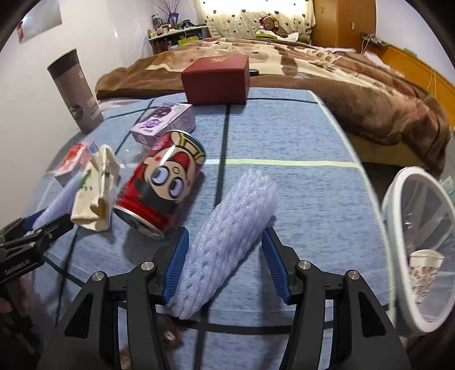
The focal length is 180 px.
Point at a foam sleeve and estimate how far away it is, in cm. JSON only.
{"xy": [227, 239], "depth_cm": 10.7}
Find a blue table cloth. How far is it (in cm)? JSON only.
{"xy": [299, 193], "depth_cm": 14.8}
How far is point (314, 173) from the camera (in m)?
0.160
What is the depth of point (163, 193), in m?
0.116
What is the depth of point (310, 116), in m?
0.220
